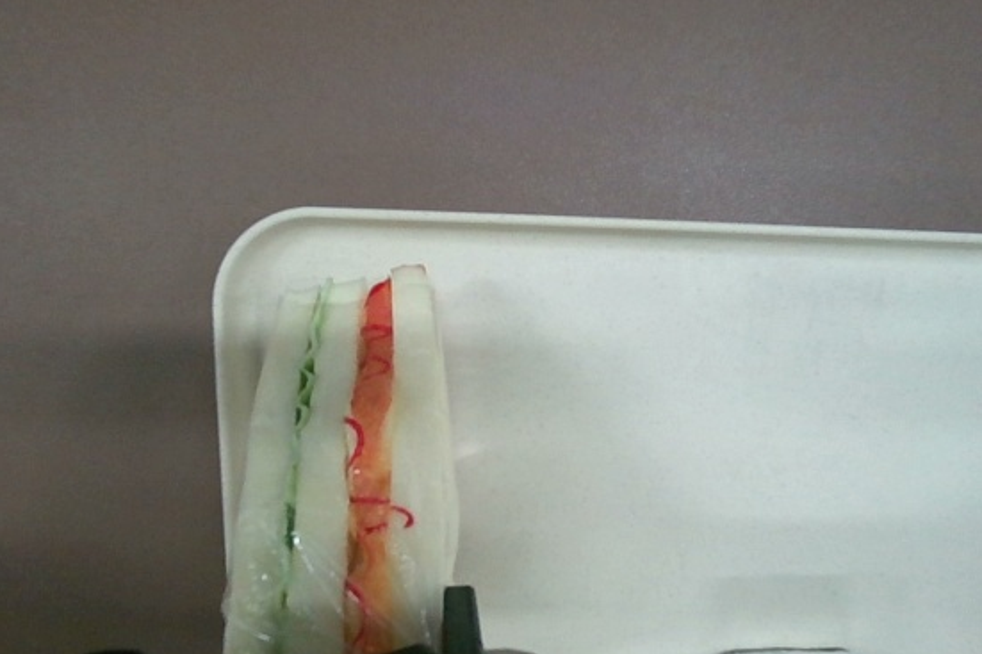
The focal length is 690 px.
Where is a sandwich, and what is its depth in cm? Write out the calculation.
Position in the image: (341, 474)
Edges: (246, 463), (455, 489)
Span in the image = √((455 - 246)² + (489 - 463)²) = 211 px
Physical span ≈ 5.1 cm
Distance = focal length · physical span / span in the image = 690 · 5.1 / 211 = 16.7 cm
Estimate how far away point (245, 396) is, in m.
0.244
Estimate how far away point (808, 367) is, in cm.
25.4
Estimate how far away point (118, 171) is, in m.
0.235
